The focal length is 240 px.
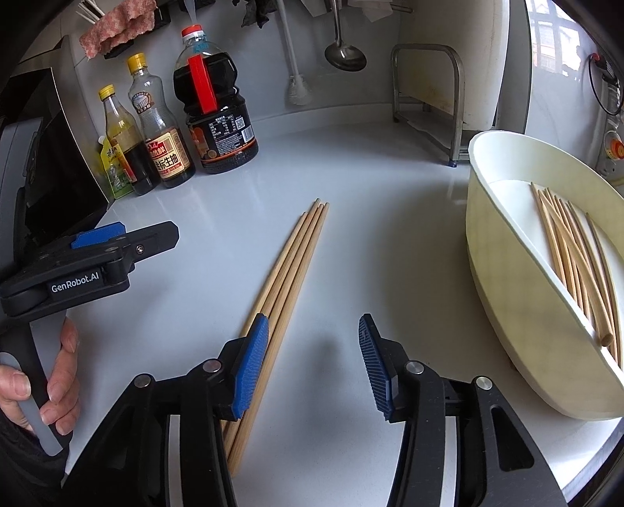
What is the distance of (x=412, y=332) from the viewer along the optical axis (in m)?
0.141

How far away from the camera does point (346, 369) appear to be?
13.3 cm

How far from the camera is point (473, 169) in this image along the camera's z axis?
0.365 ft

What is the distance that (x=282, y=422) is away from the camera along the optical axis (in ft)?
0.382

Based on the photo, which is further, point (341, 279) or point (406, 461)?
point (341, 279)

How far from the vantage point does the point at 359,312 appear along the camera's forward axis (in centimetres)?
15.7

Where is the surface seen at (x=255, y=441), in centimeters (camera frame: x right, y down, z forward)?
(-3.4, 10.2, 11.0)

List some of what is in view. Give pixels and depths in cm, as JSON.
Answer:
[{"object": "basin", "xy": [503, 296], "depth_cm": 9.7}]

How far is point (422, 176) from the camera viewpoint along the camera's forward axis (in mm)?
255

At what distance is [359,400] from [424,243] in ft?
0.441

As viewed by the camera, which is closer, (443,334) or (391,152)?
(443,334)

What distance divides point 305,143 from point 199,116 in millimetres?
180

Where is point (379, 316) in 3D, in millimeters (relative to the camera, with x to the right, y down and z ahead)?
(44, 33, 152)

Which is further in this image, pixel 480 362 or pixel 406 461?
pixel 480 362

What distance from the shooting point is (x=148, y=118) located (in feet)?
0.855

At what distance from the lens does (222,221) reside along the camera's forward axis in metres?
0.253

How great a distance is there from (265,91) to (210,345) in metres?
0.442

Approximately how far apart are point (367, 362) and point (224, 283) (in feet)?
0.454
